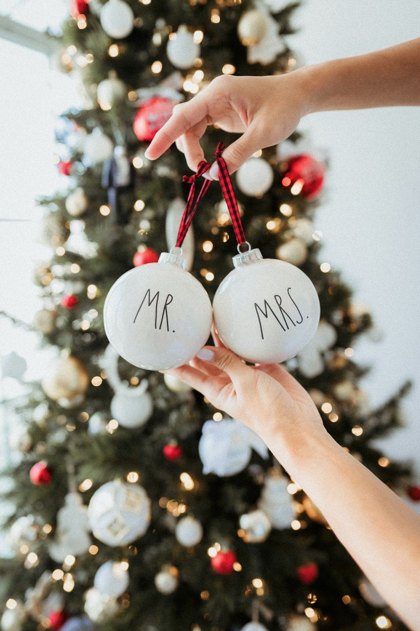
| dist the red plaid ribbon at (x=229, y=195) to the white christmas ornament at (x=158, y=314) | 0.137 metres. |
| the red ornament at (x=152, y=117) depth | 0.691 metres. |
| farthest of pixel (x=53, y=455) and the white christmas ornament at (x=158, y=314) | Pixel (x=53, y=455). |
| camera-to-pixel (x=183, y=472) distance | 0.803 metres. |
| distance camera to the red plaid ribbon at (x=229, y=195) | 0.437 metres. |
